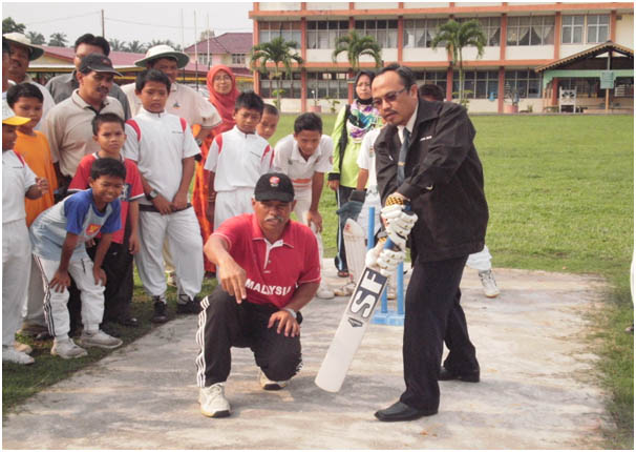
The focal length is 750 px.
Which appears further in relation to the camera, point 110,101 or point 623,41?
point 623,41

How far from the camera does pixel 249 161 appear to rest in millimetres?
6496

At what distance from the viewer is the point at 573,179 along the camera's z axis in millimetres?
14828

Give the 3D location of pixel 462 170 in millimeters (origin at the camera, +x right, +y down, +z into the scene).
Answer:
(782, -299, 4039)

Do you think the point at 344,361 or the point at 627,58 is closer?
the point at 344,361

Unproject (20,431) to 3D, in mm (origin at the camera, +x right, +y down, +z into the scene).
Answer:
(-1545, 1065, 3869)

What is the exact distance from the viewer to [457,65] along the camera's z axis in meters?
53.0

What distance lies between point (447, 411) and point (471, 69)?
5316 cm

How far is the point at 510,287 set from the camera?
277 inches

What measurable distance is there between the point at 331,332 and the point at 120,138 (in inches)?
84.7

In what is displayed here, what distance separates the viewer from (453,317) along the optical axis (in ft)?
15.0

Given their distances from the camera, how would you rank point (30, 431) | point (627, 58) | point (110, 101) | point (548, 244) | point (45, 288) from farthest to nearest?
1. point (627, 58)
2. point (548, 244)
3. point (110, 101)
4. point (45, 288)
5. point (30, 431)

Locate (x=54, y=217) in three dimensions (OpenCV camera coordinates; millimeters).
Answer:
(-1787, -60, 5047)

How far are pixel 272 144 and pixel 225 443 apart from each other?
60.2 feet

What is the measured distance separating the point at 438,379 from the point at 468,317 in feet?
5.74

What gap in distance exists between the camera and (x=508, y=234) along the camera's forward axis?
9672mm

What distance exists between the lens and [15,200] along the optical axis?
483 centimetres

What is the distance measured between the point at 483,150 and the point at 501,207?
31.9 ft

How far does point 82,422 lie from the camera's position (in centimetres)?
399

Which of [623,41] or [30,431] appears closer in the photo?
[30,431]

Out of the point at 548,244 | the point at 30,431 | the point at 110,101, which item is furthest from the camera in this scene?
the point at 548,244

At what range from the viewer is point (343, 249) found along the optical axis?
24.4 feet

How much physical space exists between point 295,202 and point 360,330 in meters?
2.74
